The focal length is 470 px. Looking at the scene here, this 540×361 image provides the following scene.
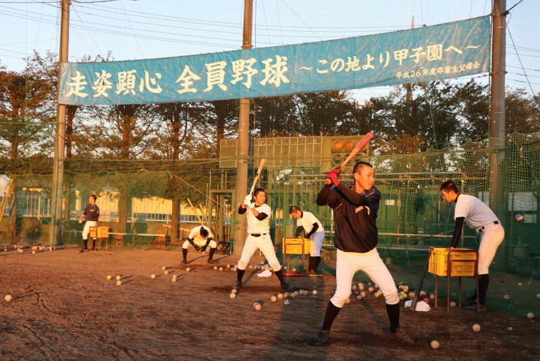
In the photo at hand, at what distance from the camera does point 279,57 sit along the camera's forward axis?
1470cm

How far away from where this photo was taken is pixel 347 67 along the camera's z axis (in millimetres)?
13797

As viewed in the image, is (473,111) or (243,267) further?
(473,111)

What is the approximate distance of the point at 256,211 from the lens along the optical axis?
348 inches

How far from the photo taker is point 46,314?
6.78 meters

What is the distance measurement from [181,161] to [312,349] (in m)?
14.7

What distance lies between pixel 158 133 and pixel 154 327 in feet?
53.7

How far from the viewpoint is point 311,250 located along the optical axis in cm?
1138

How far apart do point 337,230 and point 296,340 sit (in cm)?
142

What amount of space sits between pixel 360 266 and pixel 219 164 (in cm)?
1297

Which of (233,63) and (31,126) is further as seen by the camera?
(31,126)

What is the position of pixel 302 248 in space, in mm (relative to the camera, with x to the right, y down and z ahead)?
(745, 1577, 10891)

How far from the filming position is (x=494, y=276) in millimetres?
11094

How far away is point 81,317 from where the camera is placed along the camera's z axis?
21.8 ft

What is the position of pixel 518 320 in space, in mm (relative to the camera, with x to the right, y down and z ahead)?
(3618, 2043, 6832)

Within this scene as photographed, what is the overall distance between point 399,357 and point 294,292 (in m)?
3.95

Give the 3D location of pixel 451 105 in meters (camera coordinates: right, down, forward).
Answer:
(7.83, -3.22, 20.25)

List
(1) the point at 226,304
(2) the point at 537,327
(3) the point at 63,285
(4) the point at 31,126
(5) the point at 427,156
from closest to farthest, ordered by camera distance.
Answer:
(2) the point at 537,327 < (1) the point at 226,304 < (3) the point at 63,285 < (5) the point at 427,156 < (4) the point at 31,126

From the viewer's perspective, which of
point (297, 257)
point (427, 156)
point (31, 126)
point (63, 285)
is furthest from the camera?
point (31, 126)

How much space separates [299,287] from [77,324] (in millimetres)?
4678

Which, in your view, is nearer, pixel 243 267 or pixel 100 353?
pixel 100 353

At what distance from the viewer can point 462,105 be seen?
20.6m

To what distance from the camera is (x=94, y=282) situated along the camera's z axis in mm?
9711
